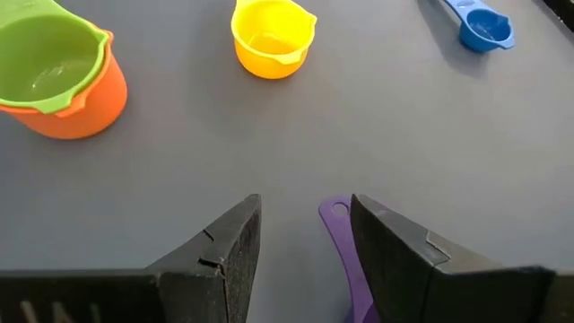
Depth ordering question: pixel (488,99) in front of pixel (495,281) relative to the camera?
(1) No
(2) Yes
1
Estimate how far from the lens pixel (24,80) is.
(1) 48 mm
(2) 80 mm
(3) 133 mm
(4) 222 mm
4
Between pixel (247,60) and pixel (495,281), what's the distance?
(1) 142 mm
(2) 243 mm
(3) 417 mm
2
